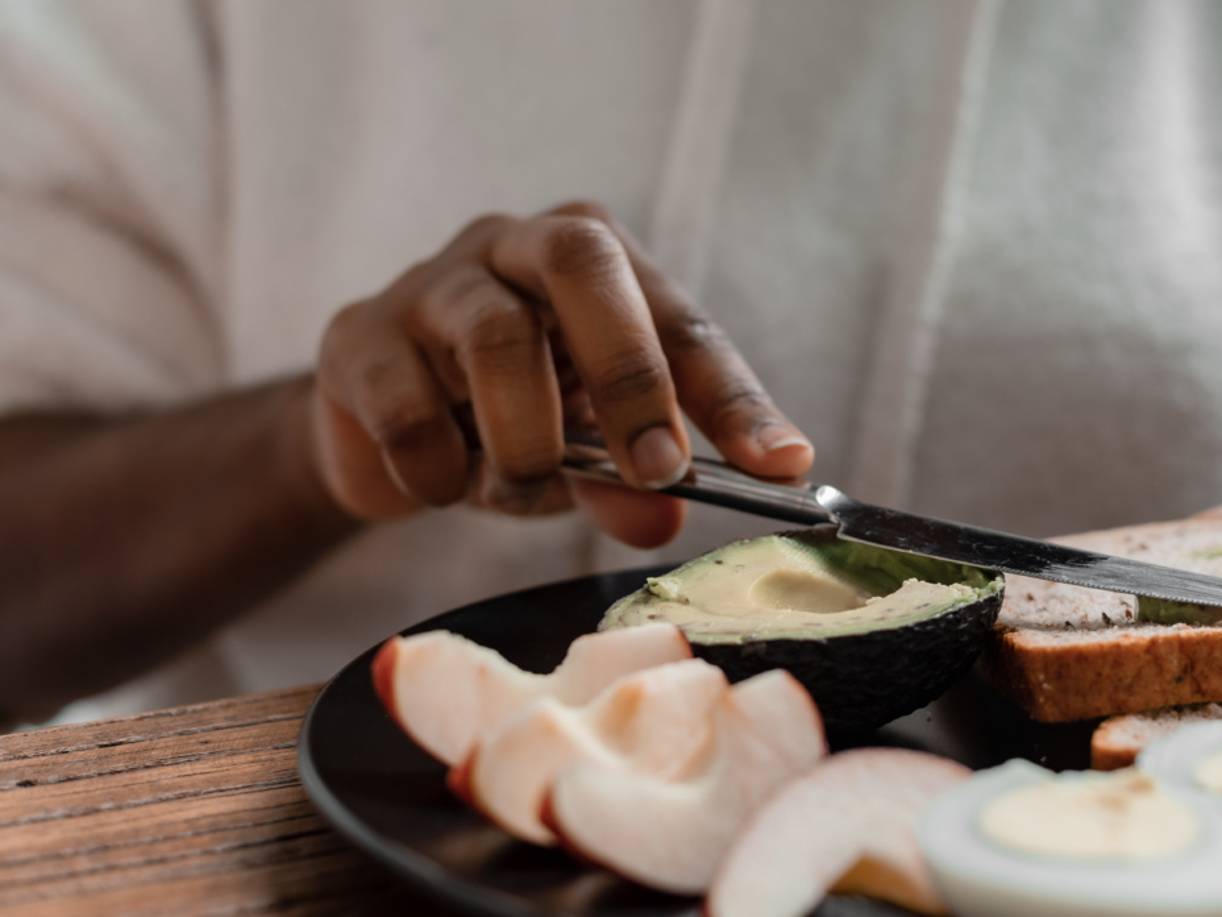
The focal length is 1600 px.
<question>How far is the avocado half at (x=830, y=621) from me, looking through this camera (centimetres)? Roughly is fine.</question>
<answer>32 cm</answer>
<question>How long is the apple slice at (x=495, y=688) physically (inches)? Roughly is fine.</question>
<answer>2 in</answer>
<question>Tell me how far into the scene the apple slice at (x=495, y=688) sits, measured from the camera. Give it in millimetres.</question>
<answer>294 mm</answer>
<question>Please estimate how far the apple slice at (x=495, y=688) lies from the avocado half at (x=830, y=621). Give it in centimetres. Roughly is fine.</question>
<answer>7 cm</answer>
